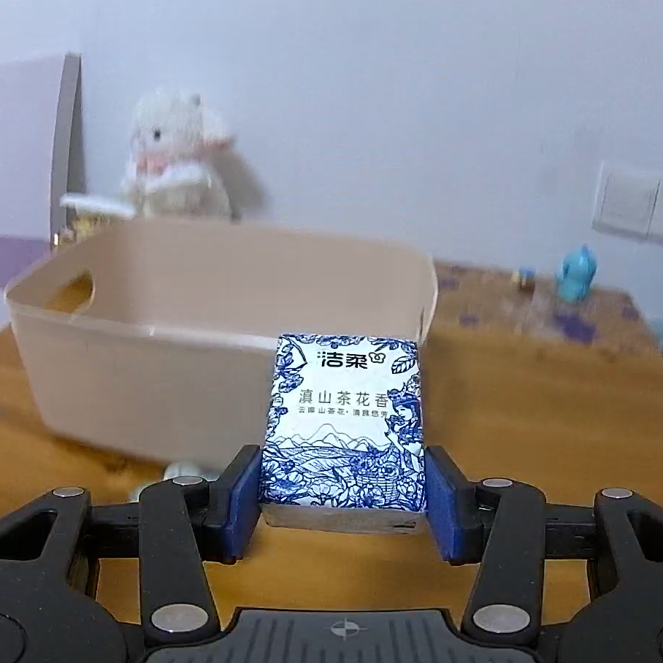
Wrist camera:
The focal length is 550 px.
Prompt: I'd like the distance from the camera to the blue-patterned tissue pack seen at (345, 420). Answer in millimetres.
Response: 145 mm

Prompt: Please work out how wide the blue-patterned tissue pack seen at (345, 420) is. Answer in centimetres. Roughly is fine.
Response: 4 cm

